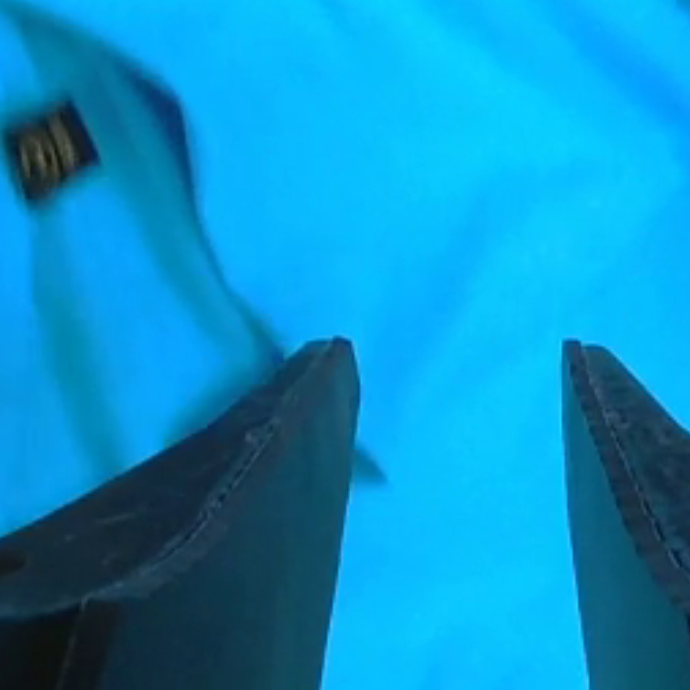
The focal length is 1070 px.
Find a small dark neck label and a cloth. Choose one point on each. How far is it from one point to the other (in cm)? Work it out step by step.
Small dark neck label: at (50, 148), depth ≈ 21.1 cm
Cloth: at (481, 25), depth ≈ 27.7 cm
Gap across the image ≈ 9.3 cm
Depth gap = 27.7 - 21.1 = 6.6 cm
Distance = √(gap across the image² + depth gap²) = √(9.3² + 6.6²) = 11.4 cm
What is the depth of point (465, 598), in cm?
28.1
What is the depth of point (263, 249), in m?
0.233
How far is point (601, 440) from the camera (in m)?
0.104
